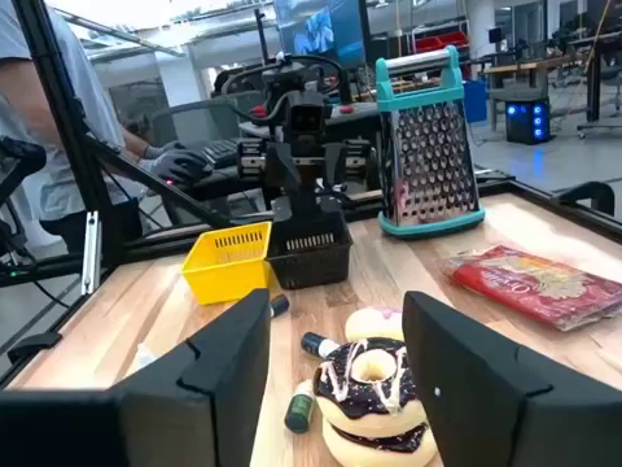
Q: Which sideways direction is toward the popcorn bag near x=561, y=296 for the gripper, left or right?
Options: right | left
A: right
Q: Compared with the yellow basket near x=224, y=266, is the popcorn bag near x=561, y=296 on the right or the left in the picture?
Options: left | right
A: right
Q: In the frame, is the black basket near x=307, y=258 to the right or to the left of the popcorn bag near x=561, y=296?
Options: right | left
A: left
